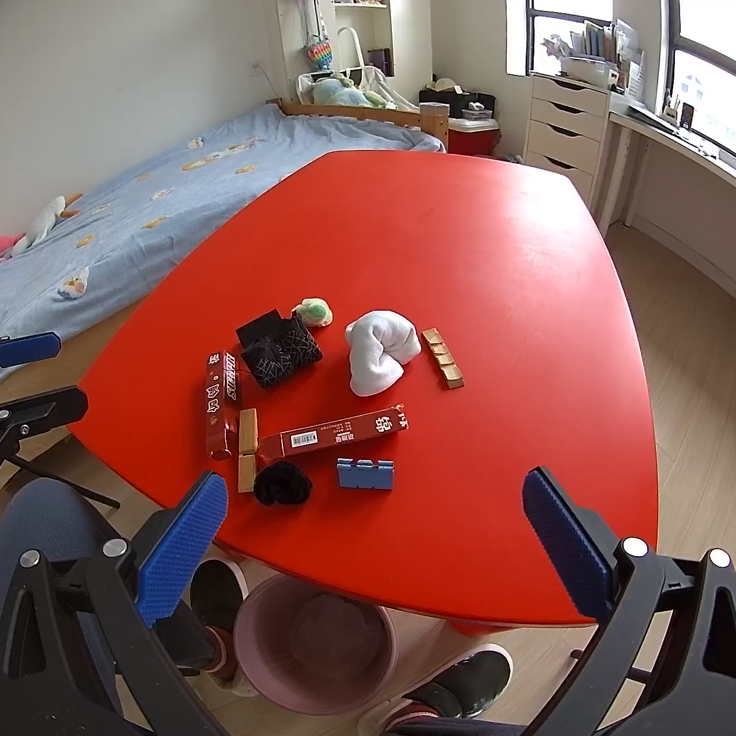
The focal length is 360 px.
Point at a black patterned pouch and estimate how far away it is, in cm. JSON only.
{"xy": [281, 352], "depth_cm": 24.7}
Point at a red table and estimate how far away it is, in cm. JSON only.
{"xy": [489, 277], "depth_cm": 32.9}
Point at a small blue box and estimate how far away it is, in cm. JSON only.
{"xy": [365, 474], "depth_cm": 19.6}
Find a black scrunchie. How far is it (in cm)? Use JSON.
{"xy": [282, 484], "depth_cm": 19.1}
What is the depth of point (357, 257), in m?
0.365
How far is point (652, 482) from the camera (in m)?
0.179
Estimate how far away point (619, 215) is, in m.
1.356
